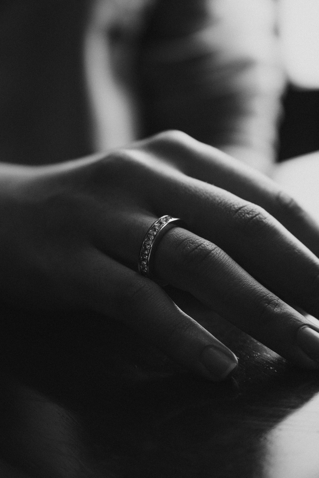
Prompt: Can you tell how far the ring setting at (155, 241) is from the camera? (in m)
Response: 0.198

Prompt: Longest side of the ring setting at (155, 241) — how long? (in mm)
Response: 18

